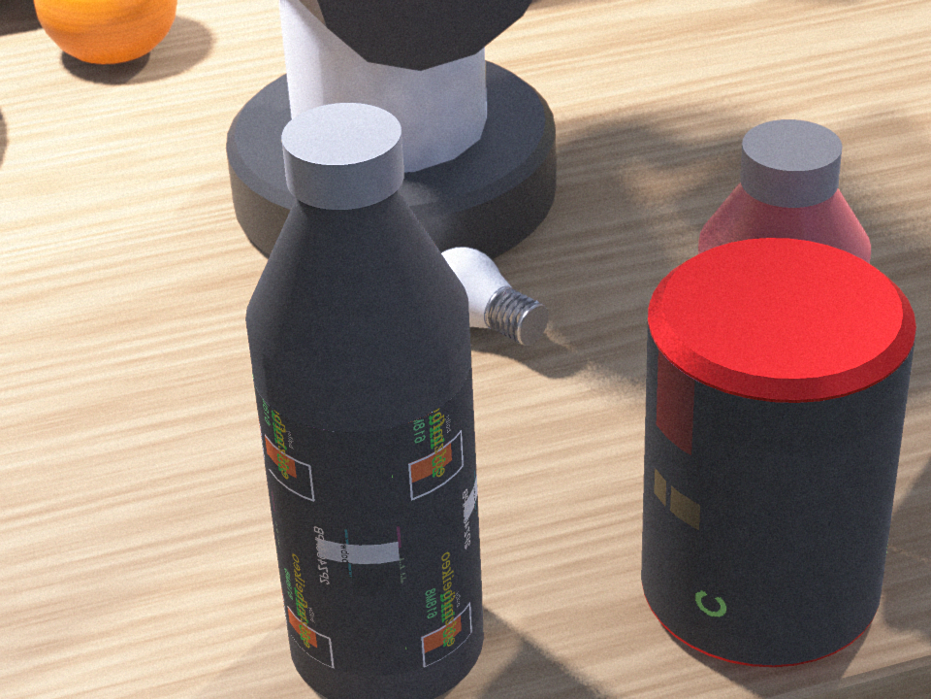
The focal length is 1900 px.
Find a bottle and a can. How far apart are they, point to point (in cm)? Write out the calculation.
Bottle: at (367, 421), depth ≈ 49.4 cm
Can: at (772, 448), depth ≈ 51.2 cm
Offset across the image ≈ 10.9 cm
Depth offset = 51.2 - 49.4 = 1.8 cm
Straight-line distance = √(offset across the image² + depth offset²) = √(10.9² + 1.8²) = 11.0 cm
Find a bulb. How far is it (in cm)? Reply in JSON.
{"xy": [497, 298], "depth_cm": 68.7}
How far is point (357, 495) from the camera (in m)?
0.509
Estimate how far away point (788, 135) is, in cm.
58.1
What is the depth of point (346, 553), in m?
0.523
